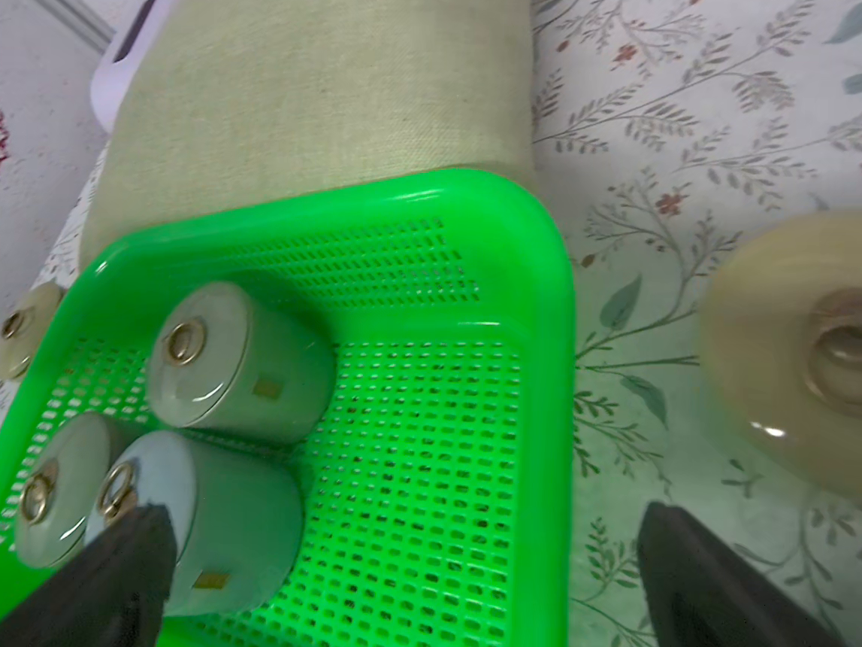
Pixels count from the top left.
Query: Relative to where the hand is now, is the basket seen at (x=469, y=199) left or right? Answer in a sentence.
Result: For the basket seen at (x=469, y=199), it's right.
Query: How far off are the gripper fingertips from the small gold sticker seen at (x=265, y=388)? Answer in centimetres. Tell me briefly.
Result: Something like 20.9cm.
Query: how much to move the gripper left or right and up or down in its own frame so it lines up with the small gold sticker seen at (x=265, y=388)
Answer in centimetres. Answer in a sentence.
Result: Shift 8.1cm left and 10.5cm down.
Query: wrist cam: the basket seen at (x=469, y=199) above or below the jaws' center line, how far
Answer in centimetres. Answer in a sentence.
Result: Jog 0.5cm up.
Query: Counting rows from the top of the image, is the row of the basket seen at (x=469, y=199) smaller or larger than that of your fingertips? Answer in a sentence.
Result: The row number is smaller for the basket seen at (x=469, y=199).
